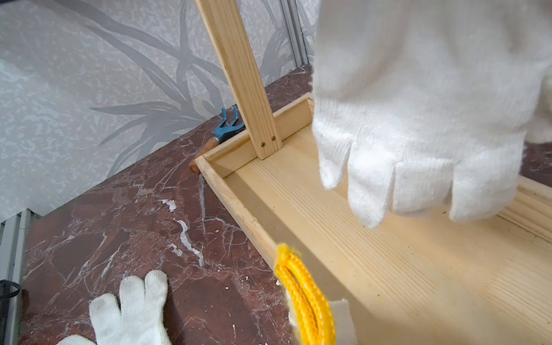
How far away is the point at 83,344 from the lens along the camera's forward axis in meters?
0.345

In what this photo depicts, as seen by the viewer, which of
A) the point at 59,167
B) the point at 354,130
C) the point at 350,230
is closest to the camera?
the point at 354,130

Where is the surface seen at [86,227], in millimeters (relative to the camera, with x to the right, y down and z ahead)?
(-326, 93, 539)

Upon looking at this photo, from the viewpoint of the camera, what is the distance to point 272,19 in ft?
2.563

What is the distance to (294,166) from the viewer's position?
46.3 cm

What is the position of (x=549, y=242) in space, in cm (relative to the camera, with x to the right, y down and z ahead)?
(26.9, 6.3, 23.6)

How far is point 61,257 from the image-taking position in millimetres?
498

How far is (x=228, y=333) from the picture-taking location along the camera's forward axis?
11.63 inches

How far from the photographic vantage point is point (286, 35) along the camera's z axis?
812 millimetres

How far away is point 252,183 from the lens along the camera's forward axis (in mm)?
466

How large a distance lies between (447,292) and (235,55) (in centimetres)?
38.0

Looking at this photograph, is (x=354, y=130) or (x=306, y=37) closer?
(x=354, y=130)

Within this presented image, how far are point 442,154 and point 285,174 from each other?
0.327 meters

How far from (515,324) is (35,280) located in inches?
24.72

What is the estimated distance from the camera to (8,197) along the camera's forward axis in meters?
0.645

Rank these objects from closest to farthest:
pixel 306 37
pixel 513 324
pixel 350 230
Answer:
1. pixel 513 324
2. pixel 350 230
3. pixel 306 37

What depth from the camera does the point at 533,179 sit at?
11.83 inches

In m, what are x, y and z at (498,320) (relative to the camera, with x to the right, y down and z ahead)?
(0.191, 0.118, 0.207)

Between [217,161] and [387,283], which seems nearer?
[387,283]

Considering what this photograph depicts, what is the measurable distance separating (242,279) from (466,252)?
0.254m

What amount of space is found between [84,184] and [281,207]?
52.2 centimetres

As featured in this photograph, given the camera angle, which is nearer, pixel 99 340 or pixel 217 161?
pixel 99 340

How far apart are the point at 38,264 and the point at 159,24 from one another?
48.3 centimetres
